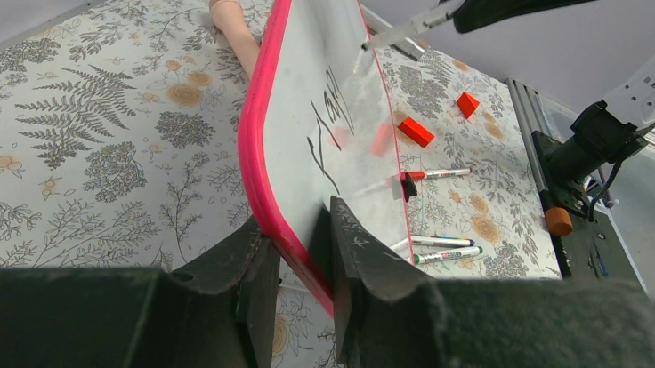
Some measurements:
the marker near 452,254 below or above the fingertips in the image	Below.
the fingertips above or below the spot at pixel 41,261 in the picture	Above.
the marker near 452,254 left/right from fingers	Right 6.4 inches.
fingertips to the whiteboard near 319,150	1.0 inches.
